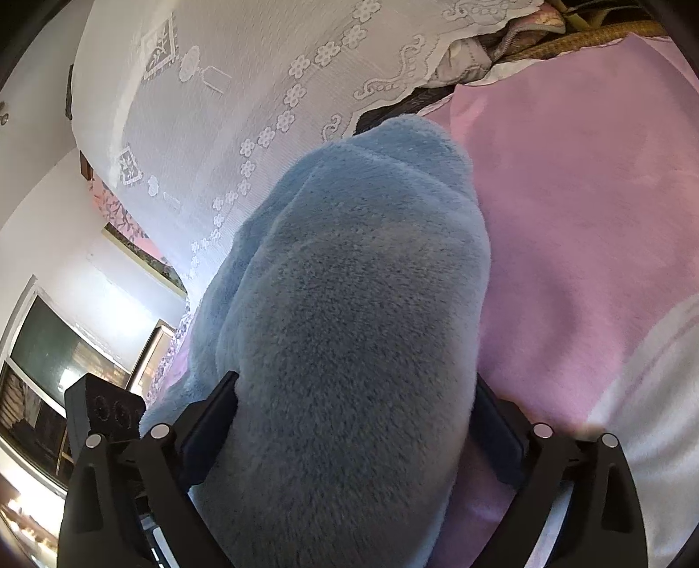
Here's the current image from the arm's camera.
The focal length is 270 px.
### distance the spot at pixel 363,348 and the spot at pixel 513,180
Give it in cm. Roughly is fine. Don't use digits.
fourteen centimetres

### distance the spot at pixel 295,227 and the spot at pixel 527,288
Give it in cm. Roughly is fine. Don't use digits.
eleven centimetres

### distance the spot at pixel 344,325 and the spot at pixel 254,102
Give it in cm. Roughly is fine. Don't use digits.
fifty-seven centimetres

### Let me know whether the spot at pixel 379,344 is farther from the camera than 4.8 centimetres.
yes

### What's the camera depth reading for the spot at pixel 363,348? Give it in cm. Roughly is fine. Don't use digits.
eight centimetres

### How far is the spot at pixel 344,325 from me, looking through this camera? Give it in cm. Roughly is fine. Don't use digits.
nine centimetres

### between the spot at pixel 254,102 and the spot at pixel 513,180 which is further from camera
the spot at pixel 254,102

